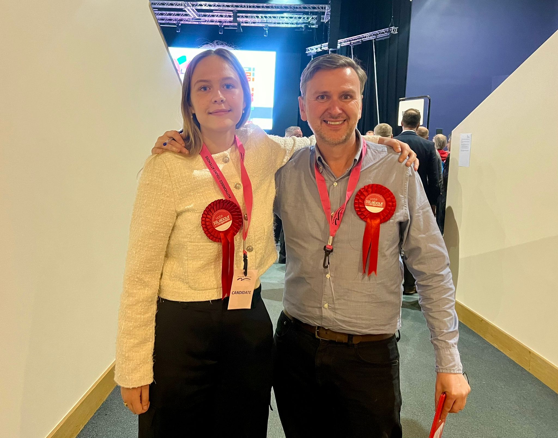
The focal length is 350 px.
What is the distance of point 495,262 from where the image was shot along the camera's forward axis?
2709 millimetres

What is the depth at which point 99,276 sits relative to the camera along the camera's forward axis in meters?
1.97

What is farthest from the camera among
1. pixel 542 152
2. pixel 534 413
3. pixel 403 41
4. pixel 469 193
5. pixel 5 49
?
pixel 403 41

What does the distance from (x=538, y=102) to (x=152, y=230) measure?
2642mm

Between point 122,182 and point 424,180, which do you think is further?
point 424,180

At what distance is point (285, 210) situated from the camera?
131 centimetres

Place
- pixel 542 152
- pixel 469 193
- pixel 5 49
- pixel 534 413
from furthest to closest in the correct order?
pixel 469 193, pixel 542 152, pixel 534 413, pixel 5 49

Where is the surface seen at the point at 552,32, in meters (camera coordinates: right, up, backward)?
(5.62, 3.82, -7.08)

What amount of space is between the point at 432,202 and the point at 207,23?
6347 millimetres

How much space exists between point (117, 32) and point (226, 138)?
144 centimetres

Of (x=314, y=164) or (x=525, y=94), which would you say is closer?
(x=314, y=164)

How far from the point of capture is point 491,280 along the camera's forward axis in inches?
109

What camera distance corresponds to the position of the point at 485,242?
2.84 m

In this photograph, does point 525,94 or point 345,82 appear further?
point 525,94

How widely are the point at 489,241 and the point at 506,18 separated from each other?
6.44 metres

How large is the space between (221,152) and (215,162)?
57mm

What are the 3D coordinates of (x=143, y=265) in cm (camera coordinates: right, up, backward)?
(-41, -14, -104)

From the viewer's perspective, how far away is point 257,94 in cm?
762

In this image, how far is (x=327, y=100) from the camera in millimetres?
1254

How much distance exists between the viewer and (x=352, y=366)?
1.19m

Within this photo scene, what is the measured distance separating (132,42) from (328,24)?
596 centimetres

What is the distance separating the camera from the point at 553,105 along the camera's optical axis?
7.30 ft

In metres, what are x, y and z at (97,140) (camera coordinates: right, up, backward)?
(-0.98, 0.42, -1.87)
